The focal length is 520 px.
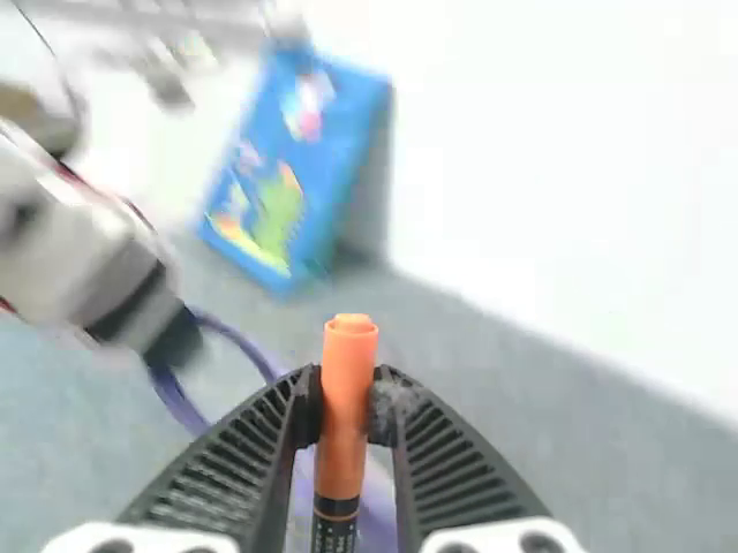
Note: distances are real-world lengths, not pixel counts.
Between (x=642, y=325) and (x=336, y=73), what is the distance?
1.397 ft

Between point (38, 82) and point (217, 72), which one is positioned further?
point (38, 82)

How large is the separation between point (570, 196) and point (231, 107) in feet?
1.68

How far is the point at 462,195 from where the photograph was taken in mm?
568

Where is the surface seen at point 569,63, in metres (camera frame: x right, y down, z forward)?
(0.164, -0.186, 0.454)

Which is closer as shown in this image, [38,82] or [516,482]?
[516,482]

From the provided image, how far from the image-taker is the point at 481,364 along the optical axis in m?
0.51

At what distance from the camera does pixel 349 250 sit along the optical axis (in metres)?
0.70

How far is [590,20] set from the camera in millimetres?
431

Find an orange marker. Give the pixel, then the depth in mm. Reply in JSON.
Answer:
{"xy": [346, 345], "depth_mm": 115}

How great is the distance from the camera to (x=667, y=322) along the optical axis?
18.56 inches

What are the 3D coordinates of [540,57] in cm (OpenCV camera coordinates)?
(14.3, -19.8, 46.8)

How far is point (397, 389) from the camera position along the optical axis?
11.5 cm

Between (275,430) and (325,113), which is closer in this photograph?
(275,430)

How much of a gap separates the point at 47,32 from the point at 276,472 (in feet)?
4.28

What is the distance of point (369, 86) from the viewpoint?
1.904ft

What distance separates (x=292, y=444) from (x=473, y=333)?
45.8 centimetres

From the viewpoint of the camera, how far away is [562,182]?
1.616ft
